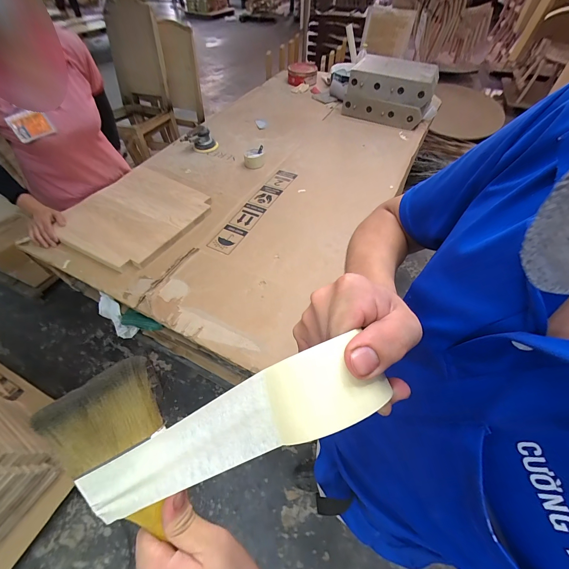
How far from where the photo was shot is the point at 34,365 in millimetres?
1445

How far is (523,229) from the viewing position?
18.9 cm

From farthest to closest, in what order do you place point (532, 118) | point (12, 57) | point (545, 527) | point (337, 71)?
point (337, 71)
point (12, 57)
point (532, 118)
point (545, 527)

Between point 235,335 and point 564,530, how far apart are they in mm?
617

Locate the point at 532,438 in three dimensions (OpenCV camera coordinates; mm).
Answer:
(142, 88, 156)

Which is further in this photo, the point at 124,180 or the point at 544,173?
the point at 124,180

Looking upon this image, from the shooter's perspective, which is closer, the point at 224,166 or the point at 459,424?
the point at 459,424

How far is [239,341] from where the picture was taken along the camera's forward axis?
2.239 feet

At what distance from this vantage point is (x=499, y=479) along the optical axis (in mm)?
165

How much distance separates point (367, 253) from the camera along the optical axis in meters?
0.33

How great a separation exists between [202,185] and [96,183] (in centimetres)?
39.9

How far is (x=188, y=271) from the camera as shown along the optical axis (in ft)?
2.69

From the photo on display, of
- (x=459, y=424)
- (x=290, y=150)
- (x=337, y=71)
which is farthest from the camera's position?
(x=337, y=71)

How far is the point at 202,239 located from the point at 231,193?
0.802 feet

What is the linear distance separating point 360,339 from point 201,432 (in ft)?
0.42

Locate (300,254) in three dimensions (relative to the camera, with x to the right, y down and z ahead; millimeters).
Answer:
(49, -93, 859)

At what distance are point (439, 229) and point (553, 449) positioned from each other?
0.22 meters

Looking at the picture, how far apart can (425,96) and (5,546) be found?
246.0 centimetres

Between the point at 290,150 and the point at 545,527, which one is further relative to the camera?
the point at 290,150

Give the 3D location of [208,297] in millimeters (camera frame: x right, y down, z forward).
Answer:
(-212, 36, 765)

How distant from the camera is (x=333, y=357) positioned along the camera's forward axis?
0.16 m

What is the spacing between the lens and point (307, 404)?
0.515ft

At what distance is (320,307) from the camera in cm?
19.6
